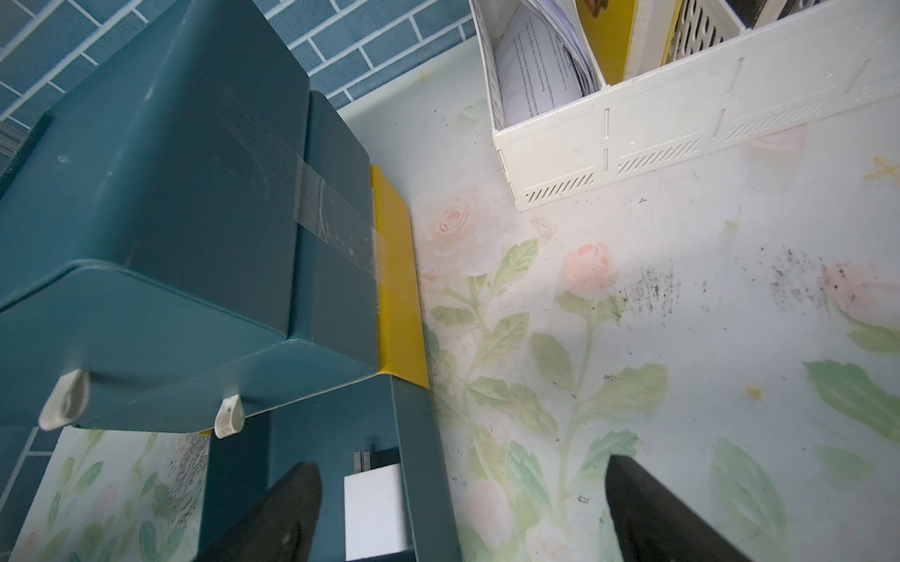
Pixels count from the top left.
How far is the white perforated book rack @ 813,65 from the tool's pointing line, up or down, in the wrist camera image? Tell me briefly.
Should be 0.119 m up.
How much more forward travel do the fingers need to be level with the white perforated book rack @ 813,65? Tell me briefly.
0.190 m forward.
Operator check: the white perforated book rack @ 813,65 left or right of TCP? Answer in a sentence.
For the white perforated book rack @ 813,65, it's right.
